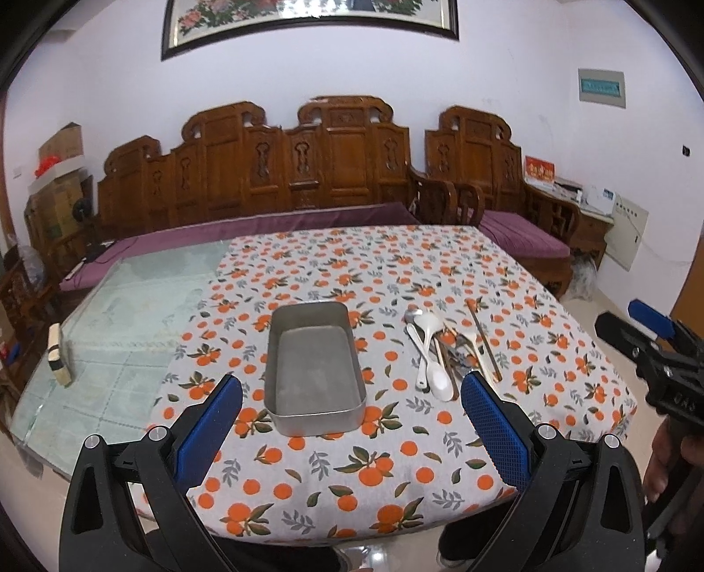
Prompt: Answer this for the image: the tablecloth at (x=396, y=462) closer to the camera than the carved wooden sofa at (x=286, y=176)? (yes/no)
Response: Yes

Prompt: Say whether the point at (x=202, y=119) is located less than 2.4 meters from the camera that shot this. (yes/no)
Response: Yes

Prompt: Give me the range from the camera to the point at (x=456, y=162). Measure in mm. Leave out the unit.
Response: 1382

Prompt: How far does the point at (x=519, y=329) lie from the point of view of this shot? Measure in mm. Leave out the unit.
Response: 458

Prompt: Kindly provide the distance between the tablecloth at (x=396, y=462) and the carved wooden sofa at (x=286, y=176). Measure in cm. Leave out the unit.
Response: 142.7

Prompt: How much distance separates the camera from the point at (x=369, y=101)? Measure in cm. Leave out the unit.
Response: 120.3

